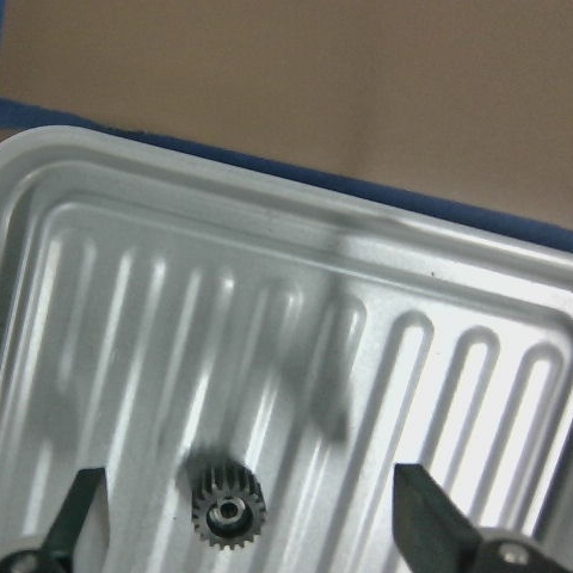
**Question:** what sideways move puts the gripper in line with the small dark bearing gear at (229, 504) (cm)? Use signs: + is right.
**Answer:** -0.5

**Question:** Compute the up-down displacement of the small dark bearing gear at (229, 504) from the gripper's pointing axis in the gripper's frame. (in cm) Count down as positive.
**Answer:** 0.6

**Question:** What's the camera's distance to the small dark bearing gear at (229, 504) (cm)?
**Answer:** 16.2

